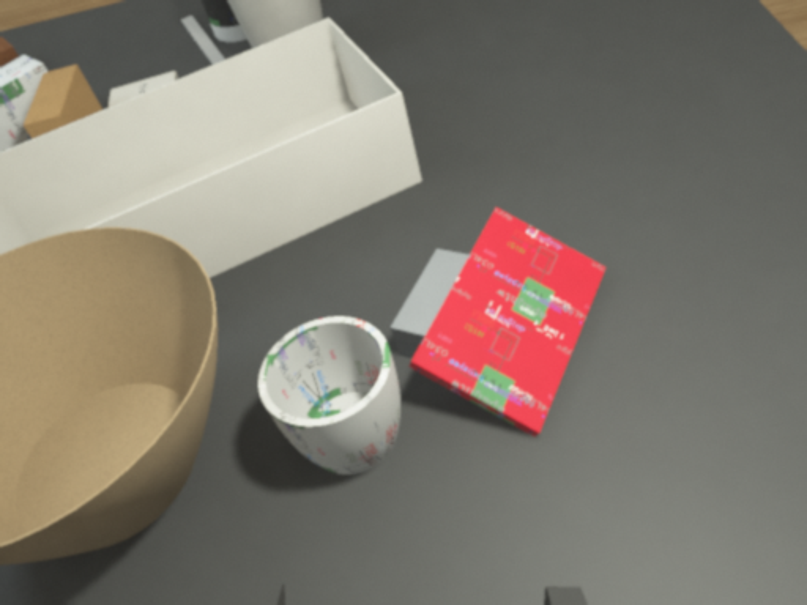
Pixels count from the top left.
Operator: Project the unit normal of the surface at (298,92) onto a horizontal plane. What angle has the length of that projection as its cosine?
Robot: Approx. 0 deg.
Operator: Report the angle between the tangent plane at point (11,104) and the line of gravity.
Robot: Approx. 0 deg.
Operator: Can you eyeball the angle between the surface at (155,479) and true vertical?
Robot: Approx. 25 deg.
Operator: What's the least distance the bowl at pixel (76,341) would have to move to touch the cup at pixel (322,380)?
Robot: Approx. 21 mm.
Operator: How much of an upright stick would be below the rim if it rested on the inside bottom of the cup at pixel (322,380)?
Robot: Approx. 51 mm.
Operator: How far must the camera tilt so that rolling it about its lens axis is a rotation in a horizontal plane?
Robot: Approx. 44 deg.
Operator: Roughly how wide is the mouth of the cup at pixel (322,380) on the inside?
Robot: Approx. 58 mm.
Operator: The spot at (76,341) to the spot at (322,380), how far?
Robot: Approx. 153 mm.
